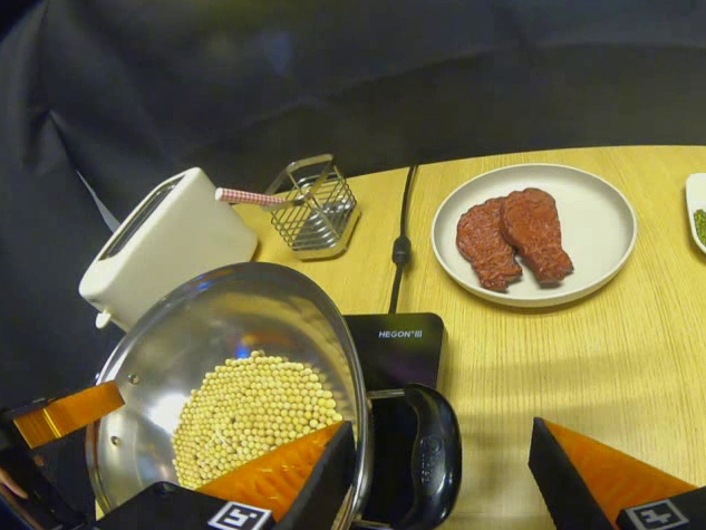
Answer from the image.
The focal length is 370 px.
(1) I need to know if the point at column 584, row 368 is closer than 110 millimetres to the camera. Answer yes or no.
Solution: no
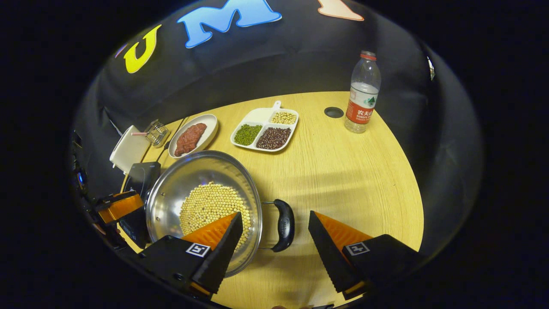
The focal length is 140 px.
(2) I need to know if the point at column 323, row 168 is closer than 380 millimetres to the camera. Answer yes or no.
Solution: yes
